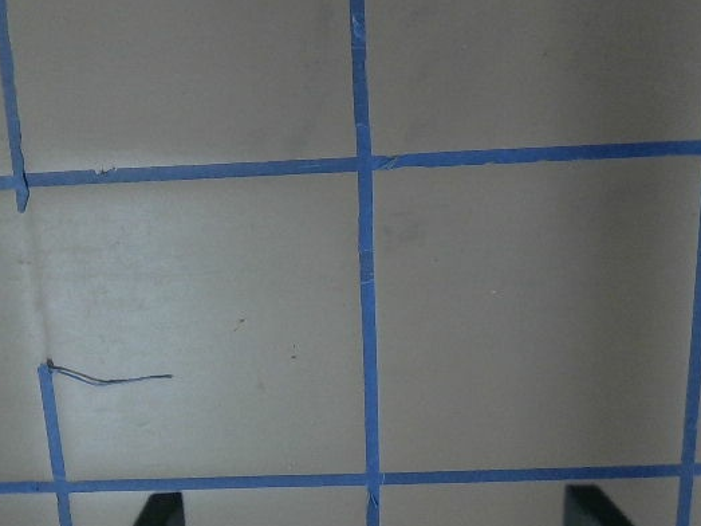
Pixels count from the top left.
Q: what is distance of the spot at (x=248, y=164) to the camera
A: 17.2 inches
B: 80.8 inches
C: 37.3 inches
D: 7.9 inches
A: A
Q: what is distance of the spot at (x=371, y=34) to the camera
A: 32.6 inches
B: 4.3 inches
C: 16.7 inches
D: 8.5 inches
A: C
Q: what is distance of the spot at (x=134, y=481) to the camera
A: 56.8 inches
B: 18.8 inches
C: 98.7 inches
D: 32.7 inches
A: B
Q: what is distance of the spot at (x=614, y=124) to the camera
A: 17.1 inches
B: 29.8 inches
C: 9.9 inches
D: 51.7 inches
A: A
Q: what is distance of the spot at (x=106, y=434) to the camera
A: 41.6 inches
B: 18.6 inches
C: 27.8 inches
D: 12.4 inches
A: B
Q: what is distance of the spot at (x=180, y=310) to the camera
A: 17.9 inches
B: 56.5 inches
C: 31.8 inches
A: A
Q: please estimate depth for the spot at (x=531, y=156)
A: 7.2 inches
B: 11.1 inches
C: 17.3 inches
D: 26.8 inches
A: C
